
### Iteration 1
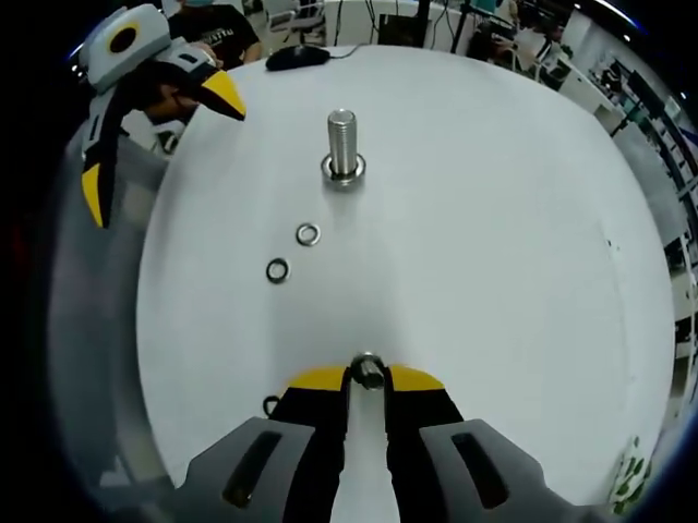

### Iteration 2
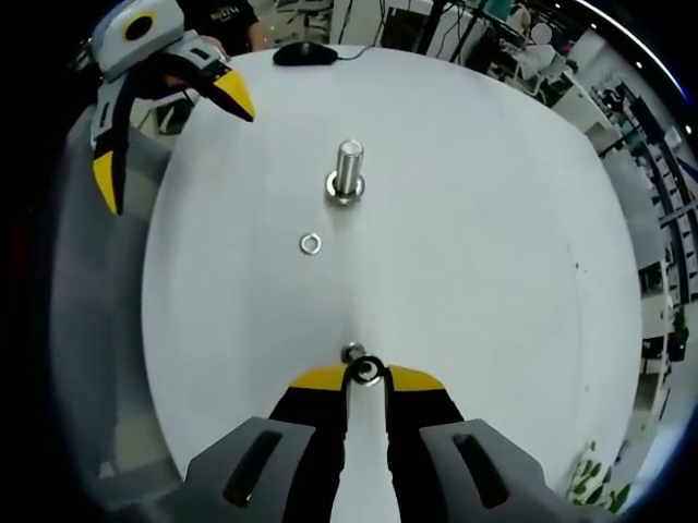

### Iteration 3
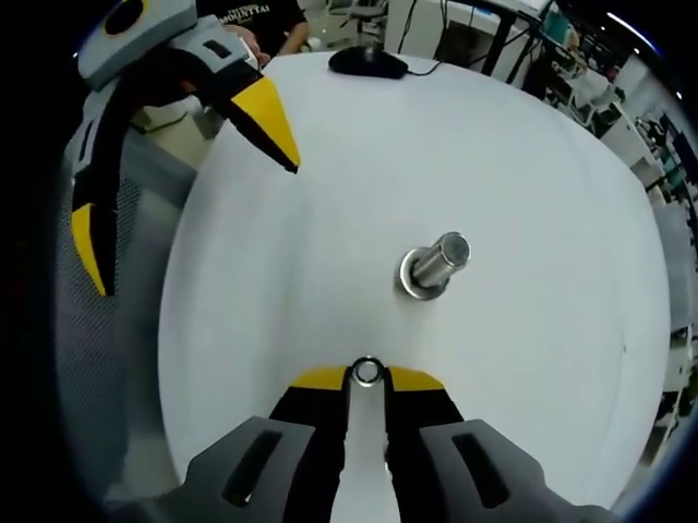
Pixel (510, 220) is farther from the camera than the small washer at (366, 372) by 0.037m.
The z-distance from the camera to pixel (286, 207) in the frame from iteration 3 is 0.182m.
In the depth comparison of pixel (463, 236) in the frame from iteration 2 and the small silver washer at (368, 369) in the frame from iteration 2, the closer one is the small silver washer at (368, 369) in the frame from iteration 2.
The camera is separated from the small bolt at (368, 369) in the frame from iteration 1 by 0.123m.
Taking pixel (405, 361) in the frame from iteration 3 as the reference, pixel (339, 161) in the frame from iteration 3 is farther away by 0.042m.
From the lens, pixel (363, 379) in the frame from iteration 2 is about 0.126m away.
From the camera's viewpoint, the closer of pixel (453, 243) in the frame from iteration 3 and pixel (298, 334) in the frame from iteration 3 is pixel (453, 243) in the frame from iteration 3.
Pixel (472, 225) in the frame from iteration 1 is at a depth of 0.177m.
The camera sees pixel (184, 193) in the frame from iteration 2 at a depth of 0.197m.
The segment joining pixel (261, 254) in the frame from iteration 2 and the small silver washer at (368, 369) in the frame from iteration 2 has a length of 0.134m.
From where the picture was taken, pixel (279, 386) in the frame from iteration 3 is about 0.146m away.
